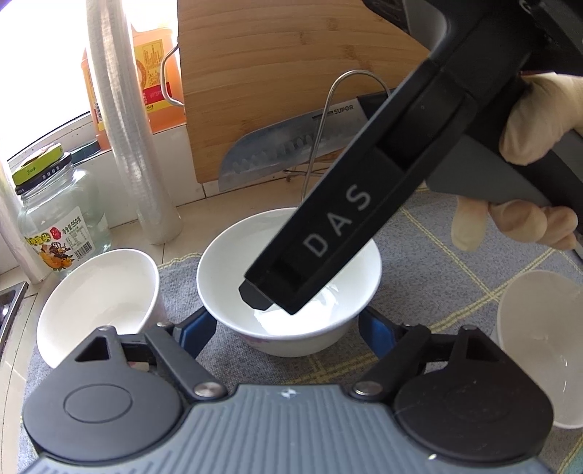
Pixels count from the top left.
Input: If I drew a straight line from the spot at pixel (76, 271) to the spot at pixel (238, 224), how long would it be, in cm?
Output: approx 14.6 cm
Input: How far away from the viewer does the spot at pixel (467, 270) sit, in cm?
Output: It's about 20.2 cm away.
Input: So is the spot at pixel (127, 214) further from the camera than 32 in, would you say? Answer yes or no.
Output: No
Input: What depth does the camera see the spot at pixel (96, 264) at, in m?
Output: Close to 0.183 m.
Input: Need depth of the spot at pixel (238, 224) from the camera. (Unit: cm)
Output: The spot at pixel (238, 224) sits about 19.5 cm away.
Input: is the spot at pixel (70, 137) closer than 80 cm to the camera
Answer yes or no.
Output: Yes
